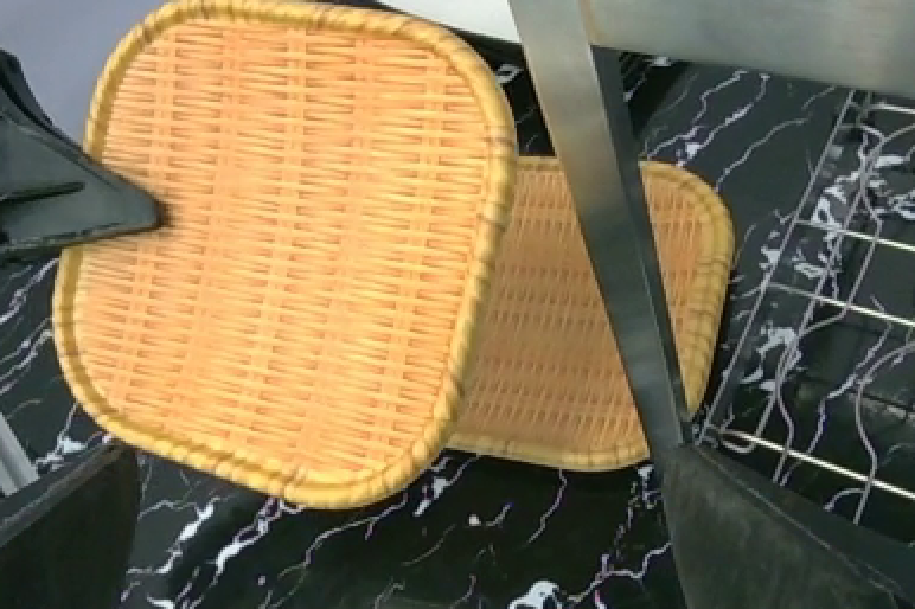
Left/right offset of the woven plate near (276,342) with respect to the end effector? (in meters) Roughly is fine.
0.05 left
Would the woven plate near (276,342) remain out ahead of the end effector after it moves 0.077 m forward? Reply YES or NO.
YES
